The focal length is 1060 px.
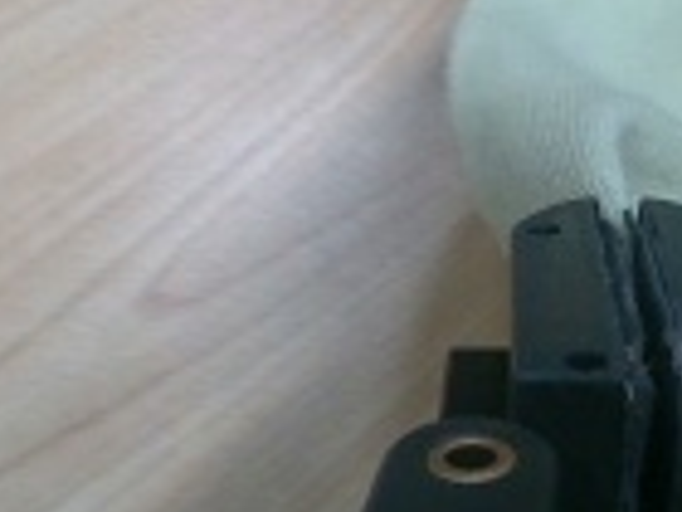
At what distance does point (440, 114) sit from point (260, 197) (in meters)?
0.033

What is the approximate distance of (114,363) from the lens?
141mm

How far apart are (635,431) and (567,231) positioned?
0.033 meters

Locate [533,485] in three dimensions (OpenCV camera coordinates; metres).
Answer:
(0.013, 0.015, 0.069)

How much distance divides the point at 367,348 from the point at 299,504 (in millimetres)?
24

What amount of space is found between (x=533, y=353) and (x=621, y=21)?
0.336ft

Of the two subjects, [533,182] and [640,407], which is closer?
[640,407]

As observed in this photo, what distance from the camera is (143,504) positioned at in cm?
13.2

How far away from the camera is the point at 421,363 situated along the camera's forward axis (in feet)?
0.478

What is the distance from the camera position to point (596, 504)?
0.079m

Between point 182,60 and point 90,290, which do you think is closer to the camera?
point 90,290

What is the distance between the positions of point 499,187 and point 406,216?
0.022 m

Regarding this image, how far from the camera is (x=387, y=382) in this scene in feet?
0.470

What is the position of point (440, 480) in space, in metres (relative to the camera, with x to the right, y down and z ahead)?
(0.007, 0.015, 0.070)

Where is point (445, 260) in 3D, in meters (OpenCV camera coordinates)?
(0.016, 0.001, 0.154)

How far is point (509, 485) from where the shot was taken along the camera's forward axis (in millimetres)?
69

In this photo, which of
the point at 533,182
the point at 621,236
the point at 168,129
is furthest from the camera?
the point at 168,129

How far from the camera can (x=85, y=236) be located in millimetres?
150

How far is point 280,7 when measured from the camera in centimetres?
17.7

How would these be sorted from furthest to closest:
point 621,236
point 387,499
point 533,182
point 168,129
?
1. point 168,129
2. point 533,182
3. point 621,236
4. point 387,499

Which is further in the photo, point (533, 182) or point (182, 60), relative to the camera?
point (182, 60)

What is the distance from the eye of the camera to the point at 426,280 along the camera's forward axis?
0.152 metres

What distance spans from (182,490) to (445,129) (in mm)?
69
